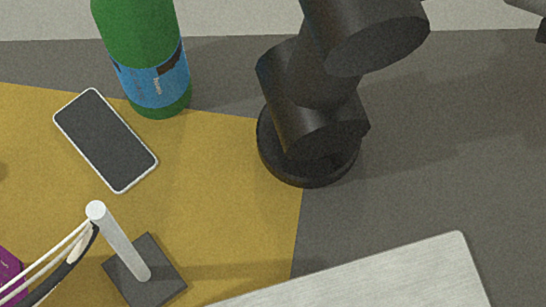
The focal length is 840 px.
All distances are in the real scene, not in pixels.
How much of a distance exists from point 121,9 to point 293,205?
34.6 centimetres

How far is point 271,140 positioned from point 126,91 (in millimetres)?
193

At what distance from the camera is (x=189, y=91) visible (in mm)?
1103

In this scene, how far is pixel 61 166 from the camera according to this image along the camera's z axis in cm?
109.1

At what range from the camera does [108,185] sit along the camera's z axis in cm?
107.4

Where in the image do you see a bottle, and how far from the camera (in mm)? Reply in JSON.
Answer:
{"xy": [141, 36], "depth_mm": 897}

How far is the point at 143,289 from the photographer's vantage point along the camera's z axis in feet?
3.349

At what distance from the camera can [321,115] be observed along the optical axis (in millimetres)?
908

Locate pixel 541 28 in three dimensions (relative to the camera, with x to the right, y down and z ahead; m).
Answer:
(0.321, -0.149, 1.003)

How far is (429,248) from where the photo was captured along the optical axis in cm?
103.9

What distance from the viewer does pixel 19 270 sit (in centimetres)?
102.0

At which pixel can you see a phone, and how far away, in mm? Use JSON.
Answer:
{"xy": [105, 140], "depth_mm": 1094}

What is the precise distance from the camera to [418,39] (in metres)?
0.772

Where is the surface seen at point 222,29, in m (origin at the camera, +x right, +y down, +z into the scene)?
(-0.122, -0.302, 2.050)
